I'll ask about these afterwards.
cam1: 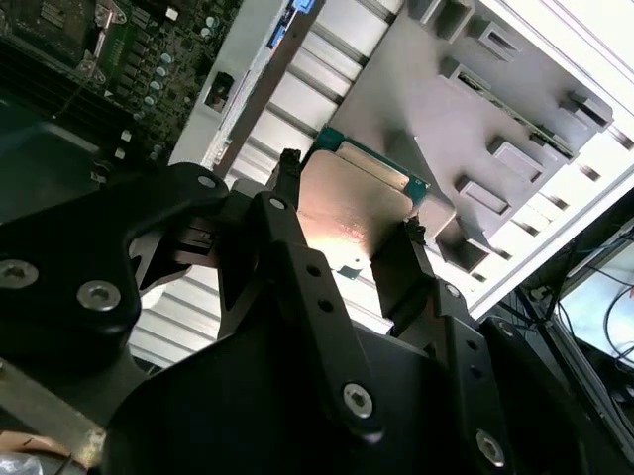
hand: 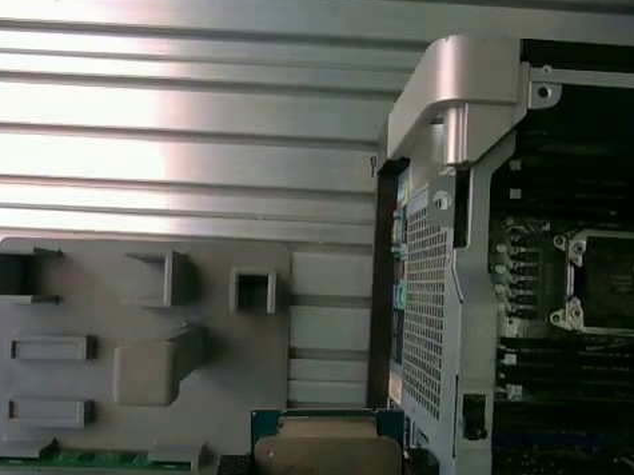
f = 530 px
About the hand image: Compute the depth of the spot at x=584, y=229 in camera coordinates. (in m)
0.389 metres

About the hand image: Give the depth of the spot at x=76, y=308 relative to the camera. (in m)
0.380 metres

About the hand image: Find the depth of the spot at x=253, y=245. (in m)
0.393 metres

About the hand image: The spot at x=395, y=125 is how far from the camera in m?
0.331 metres

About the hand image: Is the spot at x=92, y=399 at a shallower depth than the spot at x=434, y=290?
no

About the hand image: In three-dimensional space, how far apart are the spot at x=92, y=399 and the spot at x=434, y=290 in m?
0.262 metres

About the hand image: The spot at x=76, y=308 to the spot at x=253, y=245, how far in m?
0.138 metres

